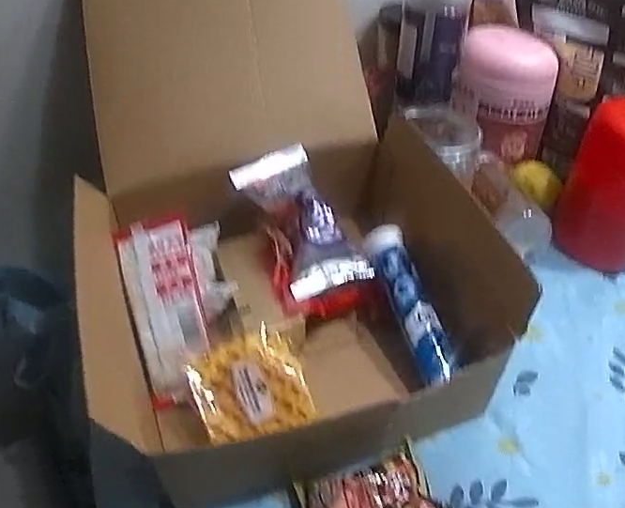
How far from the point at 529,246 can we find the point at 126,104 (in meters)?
0.370

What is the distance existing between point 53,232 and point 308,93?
0.343 metres

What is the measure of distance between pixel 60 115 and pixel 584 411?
55.2 cm

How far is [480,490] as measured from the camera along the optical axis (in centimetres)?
34.5

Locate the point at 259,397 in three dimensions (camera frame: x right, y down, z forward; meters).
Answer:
(-0.035, 0.091, 0.364)

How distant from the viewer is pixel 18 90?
1.663ft

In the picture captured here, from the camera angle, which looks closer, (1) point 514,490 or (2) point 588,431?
(1) point 514,490

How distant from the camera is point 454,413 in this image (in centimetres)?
36.6

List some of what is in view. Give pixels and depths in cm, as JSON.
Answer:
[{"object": "purple-and-silver wrapper", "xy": [305, 225], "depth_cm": 41.8}, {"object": "pink-lidded jar", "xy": [502, 90], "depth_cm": 52.2}, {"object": "blue tube", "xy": [415, 308], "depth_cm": 40.3}, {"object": "yellow snack bag", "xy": [249, 391], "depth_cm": 36.4}, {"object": "red-and-white pack", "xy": [166, 291], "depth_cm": 40.1}, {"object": "red canister", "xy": [619, 181], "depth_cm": 44.8}]

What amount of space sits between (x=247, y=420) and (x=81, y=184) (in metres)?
0.211

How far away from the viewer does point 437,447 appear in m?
0.373

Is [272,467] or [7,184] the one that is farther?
[7,184]

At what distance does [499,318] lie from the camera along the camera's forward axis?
36.2 centimetres

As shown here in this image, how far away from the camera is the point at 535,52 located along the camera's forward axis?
519 mm

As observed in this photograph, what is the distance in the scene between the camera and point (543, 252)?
1.738 ft

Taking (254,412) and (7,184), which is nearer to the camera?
(254,412)

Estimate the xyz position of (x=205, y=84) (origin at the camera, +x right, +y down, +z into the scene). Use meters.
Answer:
(-0.088, -0.139, 0.455)

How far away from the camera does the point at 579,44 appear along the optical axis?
0.514 m
